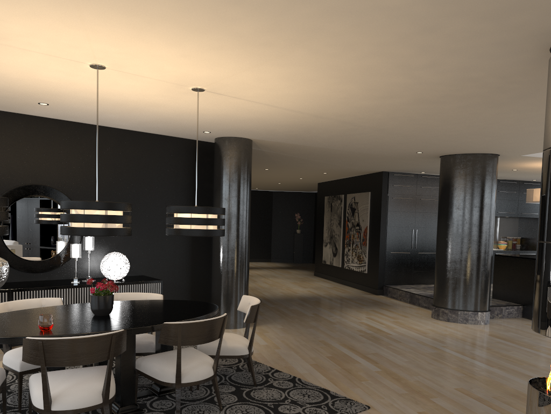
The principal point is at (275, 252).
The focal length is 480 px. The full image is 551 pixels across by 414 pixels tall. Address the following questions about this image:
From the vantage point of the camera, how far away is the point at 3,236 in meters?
5.49

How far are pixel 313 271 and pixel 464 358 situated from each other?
32.0ft

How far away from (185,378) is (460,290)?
552 centimetres

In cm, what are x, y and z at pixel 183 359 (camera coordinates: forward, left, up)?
(383, 74, -86)

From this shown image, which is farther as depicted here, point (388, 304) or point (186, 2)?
point (388, 304)

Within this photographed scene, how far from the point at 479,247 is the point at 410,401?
4190mm

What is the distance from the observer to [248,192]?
6.88 metres

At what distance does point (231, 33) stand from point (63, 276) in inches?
164

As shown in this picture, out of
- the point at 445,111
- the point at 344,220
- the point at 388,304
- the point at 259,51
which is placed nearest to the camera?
the point at 259,51

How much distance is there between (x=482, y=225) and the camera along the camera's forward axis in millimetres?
7582

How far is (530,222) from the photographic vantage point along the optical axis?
12.0 meters

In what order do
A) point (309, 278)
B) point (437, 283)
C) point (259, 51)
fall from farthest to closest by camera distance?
point (309, 278), point (437, 283), point (259, 51)

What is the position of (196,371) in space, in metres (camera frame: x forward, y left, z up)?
(3.70, 0.62, -0.92)

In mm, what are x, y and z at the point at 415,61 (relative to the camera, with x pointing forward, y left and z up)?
(3393, -997, 1365)

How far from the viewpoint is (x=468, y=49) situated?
10.3 feet

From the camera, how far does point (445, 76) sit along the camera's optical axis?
3713 millimetres

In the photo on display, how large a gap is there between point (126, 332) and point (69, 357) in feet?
1.54

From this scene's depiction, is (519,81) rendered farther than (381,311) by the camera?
No

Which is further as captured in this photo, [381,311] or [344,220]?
[344,220]

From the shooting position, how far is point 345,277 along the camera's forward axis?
12.1 meters

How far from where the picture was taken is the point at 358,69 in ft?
11.9

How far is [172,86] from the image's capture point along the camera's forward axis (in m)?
4.23

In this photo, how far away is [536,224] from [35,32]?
11970 millimetres
